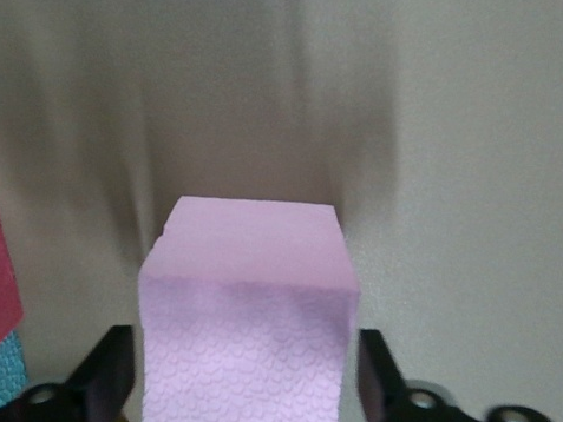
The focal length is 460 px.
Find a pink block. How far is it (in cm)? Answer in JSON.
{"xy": [247, 323], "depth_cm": 12.2}
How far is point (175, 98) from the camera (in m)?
0.17
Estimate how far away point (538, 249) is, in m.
0.18
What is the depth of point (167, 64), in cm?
16.3
